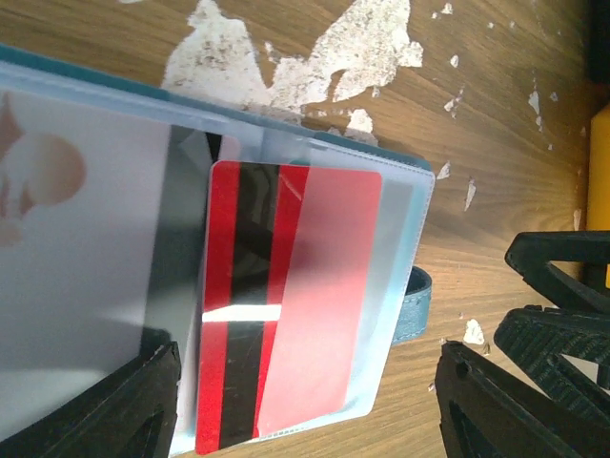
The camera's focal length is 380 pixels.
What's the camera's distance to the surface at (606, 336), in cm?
About 9.7 centimetres
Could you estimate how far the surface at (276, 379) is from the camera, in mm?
About 115 millimetres
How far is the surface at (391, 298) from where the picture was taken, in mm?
About 132 millimetres
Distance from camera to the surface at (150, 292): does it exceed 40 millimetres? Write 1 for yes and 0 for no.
1
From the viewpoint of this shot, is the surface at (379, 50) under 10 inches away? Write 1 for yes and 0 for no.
1
